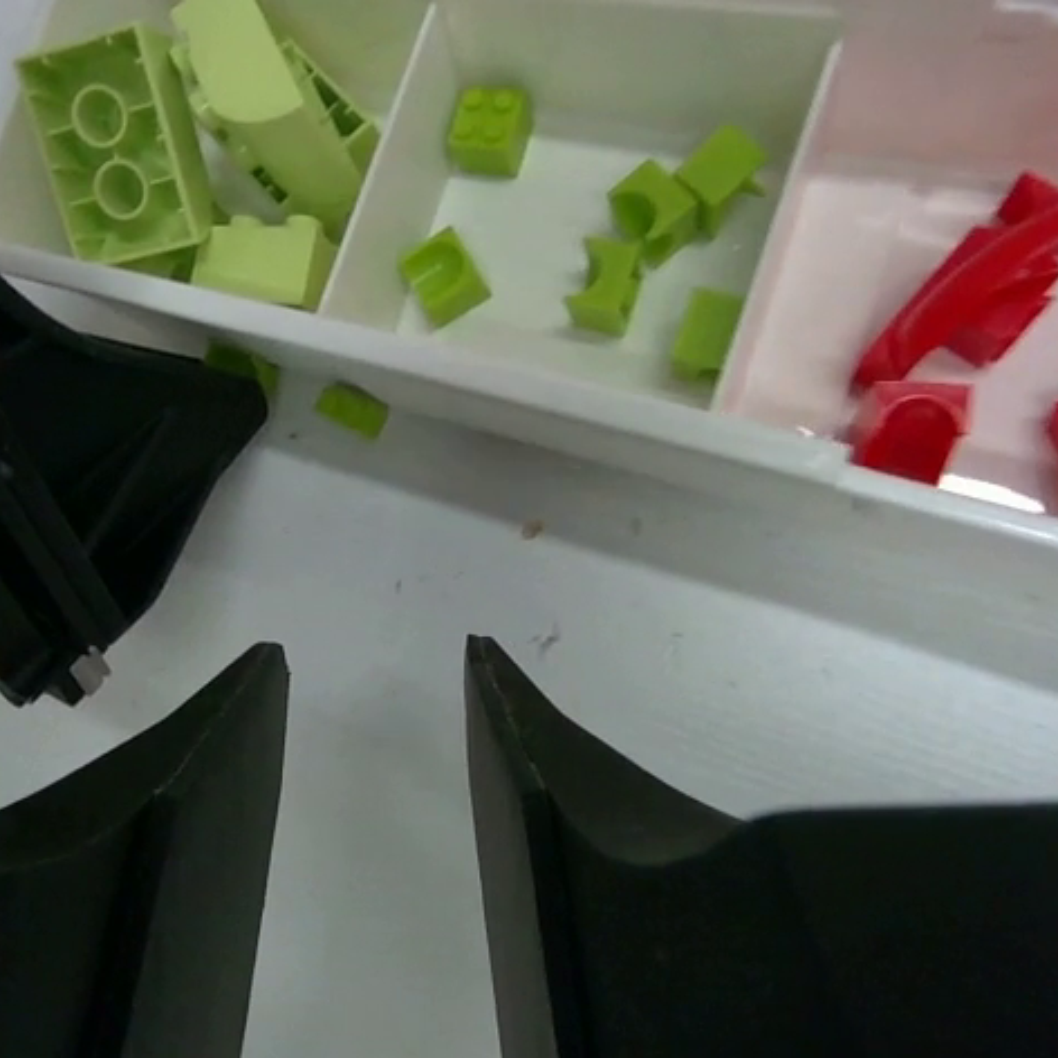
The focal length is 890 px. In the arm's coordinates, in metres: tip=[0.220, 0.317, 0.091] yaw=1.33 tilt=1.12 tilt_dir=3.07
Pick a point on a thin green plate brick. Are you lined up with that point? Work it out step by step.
Thin green plate brick: at (104, 99)
Where the gripper would land if lowered vertically: (480, 683)
Offset right in the picture ≈ -0.066 m
Offset up in the picture ≈ 0.129 m
Picture right, in the arm's axes = (cos(yaw), sin(yaw)) = (cos(1.33), sin(1.33)) = (0.238, 0.971)
Picture up, in the arm's axes = (-sin(yaw), cos(yaw)) = (-0.971, 0.238)
Move = offset right * picture right + offset up * picture up = -0.066 * (0.238, 0.971) + 0.129 * (-0.971, 0.238) = (-0.141, -0.033) m
Target = tip + move = (0.220, 0.317) + (-0.141, -0.033) = (0.079, 0.284) m
Distance to move = sqrt((-0.141)^2 + (-0.033)^2) = 0.145 m
Lined up (within 0.02 m)? 0.145 >= 0.02, so no
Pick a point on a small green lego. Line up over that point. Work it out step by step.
Small green lego: at (449, 285)
Where the gripper would land if lowered vertically: (480, 683)
Offset right in the picture ≈ 0.000 m
Offset up in the picture ≈ 0.095 m
Picture right, in the arm's axes = (cos(yaw), sin(yaw)) = (cos(1.33), sin(1.33)) = (0.238, 0.971)
Picture up, in the arm's axes = (-sin(yaw), cos(yaw)) = (-0.971, 0.238)
Move = offset right * picture right + offset up * picture up = 0.000 * (0.238, 0.971) + 0.095 * (-0.971, 0.238) = (-0.092, 0.023) m
Target = tip + move = (0.220, 0.317) + (-0.092, 0.023) = (0.128, 0.340) m
Distance to move = sqrt((-0.092)^2 + 0.023^2) = 0.095 m
Lined up already (within 0.02 m)? 0.095 >= 0.02, so no
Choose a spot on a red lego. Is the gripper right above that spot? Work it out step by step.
Red lego: at (906, 431)
Where the gripper would land if lowered vertically: (480, 683)
Offset right in the picture ≈ 0.093 m
Offset up in the picture ≈ 0.042 m
Picture right, in the arm's axes = (cos(yaw), sin(yaw)) = (cos(1.33), sin(1.33)) = (0.238, 0.971)
Picture up, in the arm's axes = (-sin(yaw), cos(yaw)) = (-0.971, 0.238)
Move = offset right * picture right + offset up * picture up = 0.093 * (0.238, 0.971) + 0.042 * (-0.971, 0.238) = (-0.019, 0.100) m
Target = tip + move = (0.220, 0.317) + (-0.019, 0.100) = (0.201, 0.417) m
Distance to move = sqrt((-0.019)^2 + 0.100^2) = 0.102 m
Lined up (within 0.02 m)? 0.102 >= 0.02, so no
